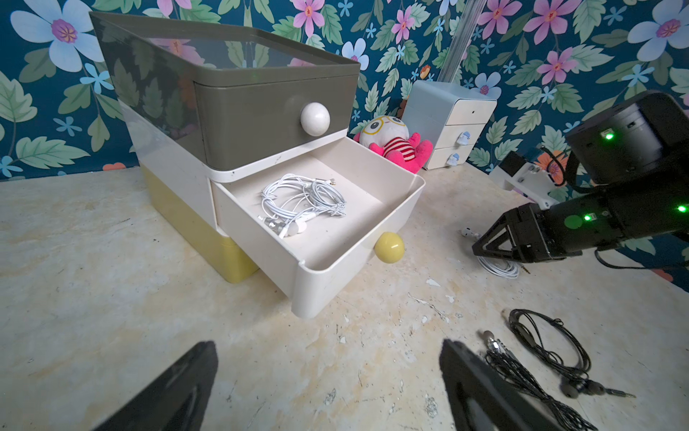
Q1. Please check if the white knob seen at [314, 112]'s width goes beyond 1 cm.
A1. yes

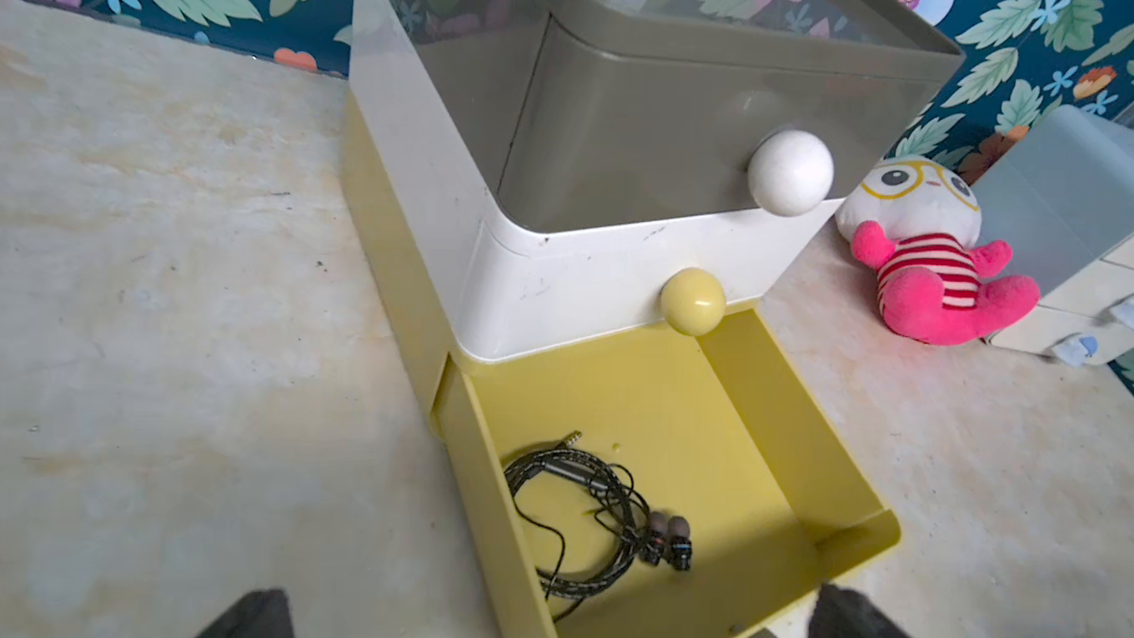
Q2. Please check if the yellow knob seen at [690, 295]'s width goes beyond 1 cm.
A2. yes

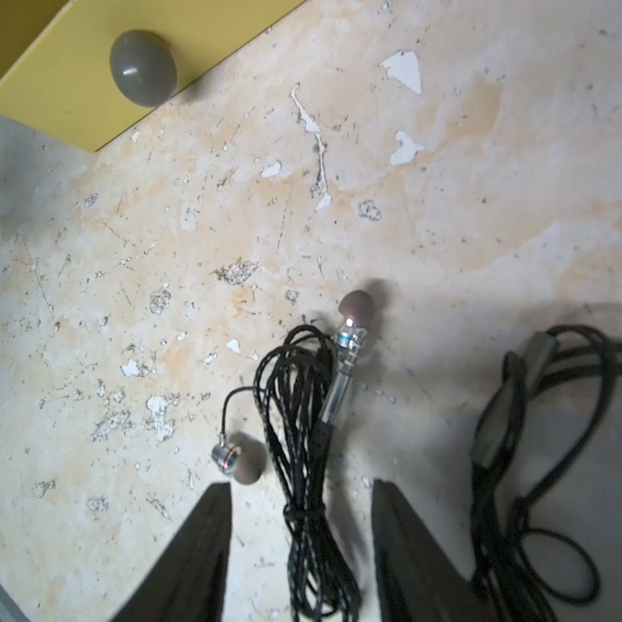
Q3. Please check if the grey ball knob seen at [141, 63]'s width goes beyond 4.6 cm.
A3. no

